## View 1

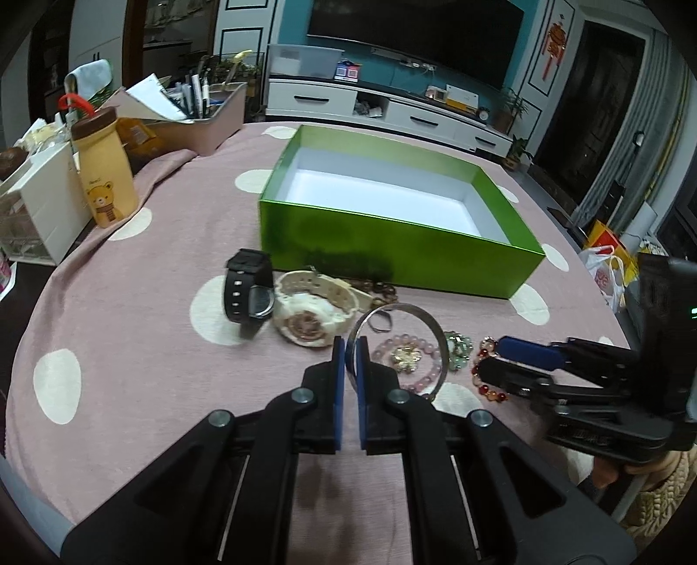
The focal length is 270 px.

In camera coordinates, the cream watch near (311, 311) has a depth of 171 millimetres.
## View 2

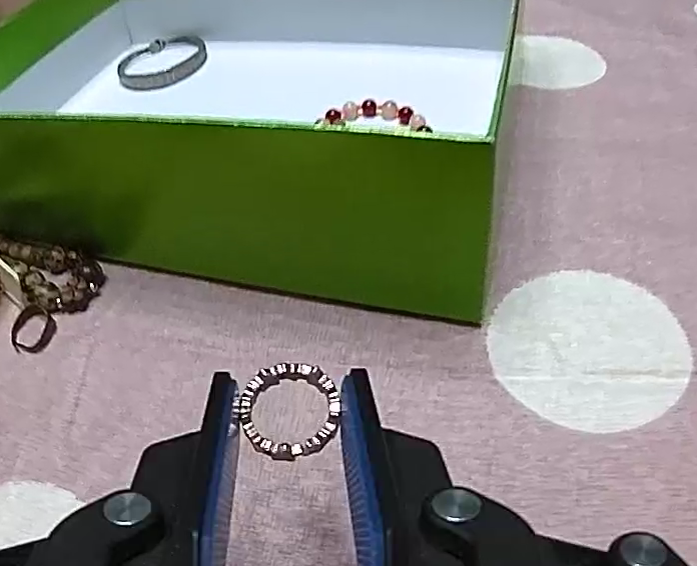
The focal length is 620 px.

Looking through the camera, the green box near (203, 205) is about 203 millimetres away.
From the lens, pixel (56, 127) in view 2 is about 194 millimetres away.
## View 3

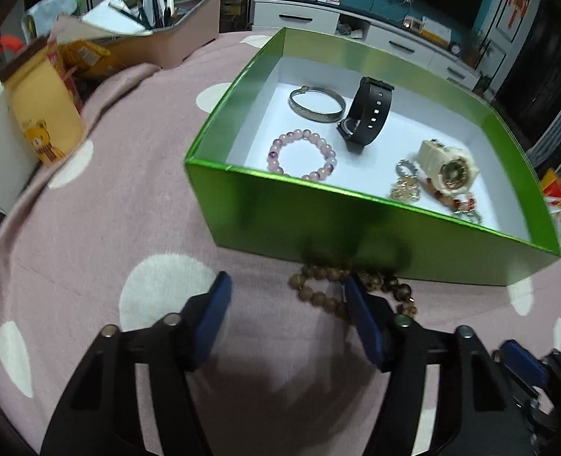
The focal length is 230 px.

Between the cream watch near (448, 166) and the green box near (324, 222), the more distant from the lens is the cream watch.
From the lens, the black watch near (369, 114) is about 141 millimetres away.
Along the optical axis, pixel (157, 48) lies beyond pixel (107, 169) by 51 millimetres.
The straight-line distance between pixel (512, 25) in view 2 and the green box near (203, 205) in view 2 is 128 millimetres.
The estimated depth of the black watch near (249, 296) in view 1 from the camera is 151 millimetres.
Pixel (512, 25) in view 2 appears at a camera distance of 204 millimetres.
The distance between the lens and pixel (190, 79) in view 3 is 225 millimetres.
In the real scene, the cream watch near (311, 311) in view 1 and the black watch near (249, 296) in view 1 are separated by 42 millimetres, point to point.
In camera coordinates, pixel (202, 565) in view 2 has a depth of 75 millimetres.
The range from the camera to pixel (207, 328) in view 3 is 82 millimetres.
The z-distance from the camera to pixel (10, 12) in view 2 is 451 millimetres.
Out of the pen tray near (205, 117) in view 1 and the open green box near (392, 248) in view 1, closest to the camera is the open green box.
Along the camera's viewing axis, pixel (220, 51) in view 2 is 373 millimetres out.
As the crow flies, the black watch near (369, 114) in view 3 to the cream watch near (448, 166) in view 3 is 82 millimetres.
